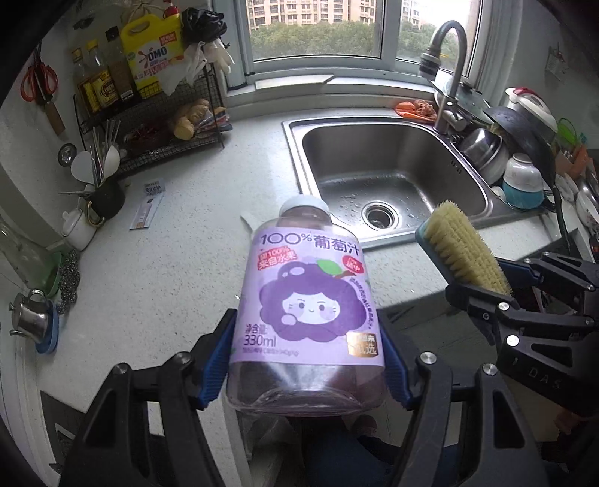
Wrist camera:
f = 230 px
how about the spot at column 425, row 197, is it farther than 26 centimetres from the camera yes
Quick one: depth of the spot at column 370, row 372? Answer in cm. 7.2 centimetres
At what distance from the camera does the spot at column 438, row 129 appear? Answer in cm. 50.9 centimetres
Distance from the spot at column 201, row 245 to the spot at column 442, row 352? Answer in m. 1.150 metres
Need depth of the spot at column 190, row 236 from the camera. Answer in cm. 34.5 centimetres
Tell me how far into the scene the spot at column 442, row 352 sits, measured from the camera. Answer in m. 0.904 metres
